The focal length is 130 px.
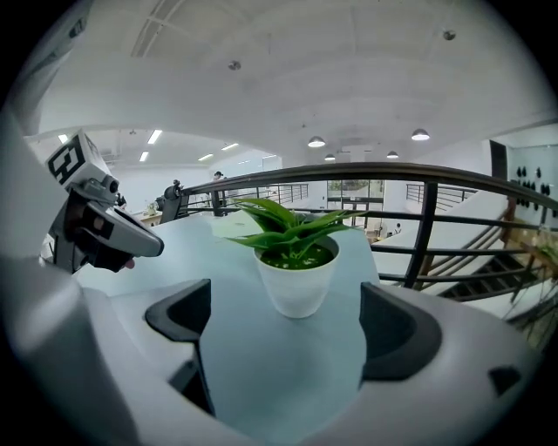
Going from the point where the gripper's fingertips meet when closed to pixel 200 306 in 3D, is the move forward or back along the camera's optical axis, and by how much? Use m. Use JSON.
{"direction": "back", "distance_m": 0.019}

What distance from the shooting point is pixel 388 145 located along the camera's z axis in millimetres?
4521

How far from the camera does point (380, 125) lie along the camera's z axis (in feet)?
12.08

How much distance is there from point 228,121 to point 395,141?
21.648 feet

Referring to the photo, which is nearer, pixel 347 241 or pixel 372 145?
pixel 347 241

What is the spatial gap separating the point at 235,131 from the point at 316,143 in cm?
232.2

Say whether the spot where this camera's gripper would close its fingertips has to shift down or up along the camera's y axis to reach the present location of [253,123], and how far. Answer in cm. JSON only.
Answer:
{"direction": "up", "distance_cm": 288.7}

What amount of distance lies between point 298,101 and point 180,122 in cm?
334.5

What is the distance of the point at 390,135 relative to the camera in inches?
162.43

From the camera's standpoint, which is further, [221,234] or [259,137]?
[259,137]

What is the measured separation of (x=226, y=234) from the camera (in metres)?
0.44

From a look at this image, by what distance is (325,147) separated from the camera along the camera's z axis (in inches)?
236.06

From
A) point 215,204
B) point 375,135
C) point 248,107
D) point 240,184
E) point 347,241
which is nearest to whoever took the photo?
point 347,241

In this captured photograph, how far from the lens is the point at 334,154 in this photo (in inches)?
237.71

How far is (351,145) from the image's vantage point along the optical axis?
529.8cm

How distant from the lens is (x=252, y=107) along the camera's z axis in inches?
119.55

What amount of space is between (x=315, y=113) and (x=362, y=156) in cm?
320.5

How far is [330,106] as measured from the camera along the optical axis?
10.823 feet

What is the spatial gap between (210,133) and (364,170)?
315.0 cm

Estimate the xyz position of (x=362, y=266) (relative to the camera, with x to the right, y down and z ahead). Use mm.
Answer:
(171, 99, 248)

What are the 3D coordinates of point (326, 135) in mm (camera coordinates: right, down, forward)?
(1980, -3817, 5169)

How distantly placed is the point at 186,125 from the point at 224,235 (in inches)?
110.59

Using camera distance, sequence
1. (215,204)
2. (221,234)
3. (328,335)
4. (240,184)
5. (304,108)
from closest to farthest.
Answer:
(328,335), (221,234), (240,184), (215,204), (304,108)

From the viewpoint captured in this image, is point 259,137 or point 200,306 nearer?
point 200,306

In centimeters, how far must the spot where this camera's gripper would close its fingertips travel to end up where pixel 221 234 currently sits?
42.0

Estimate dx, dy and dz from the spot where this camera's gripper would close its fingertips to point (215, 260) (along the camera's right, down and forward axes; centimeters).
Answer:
(-16.6, 5.1, 20.5)

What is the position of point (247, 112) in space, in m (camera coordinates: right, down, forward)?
(-0.975, -2.955, 2.961)
